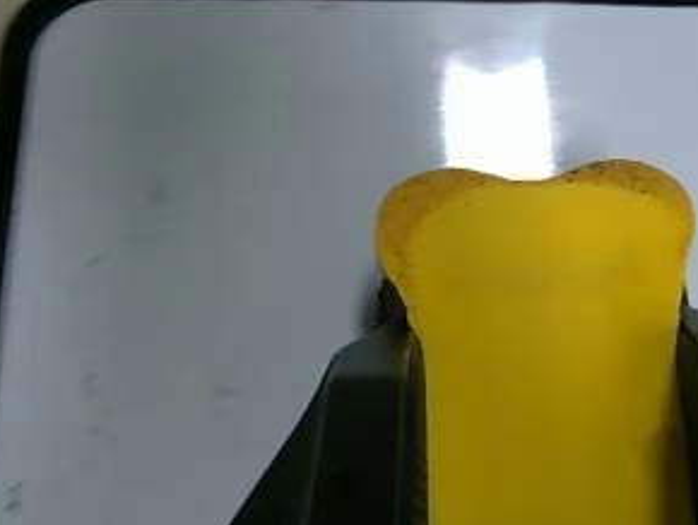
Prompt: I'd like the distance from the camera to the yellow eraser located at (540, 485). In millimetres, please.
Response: 86

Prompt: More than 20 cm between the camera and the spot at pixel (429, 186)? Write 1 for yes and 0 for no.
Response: 0

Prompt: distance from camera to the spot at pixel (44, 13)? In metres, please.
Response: 0.124

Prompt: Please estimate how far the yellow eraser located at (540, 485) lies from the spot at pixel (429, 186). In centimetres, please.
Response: 3.3

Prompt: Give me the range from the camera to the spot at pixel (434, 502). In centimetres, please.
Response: 8.7

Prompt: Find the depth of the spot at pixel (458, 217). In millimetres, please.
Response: 97

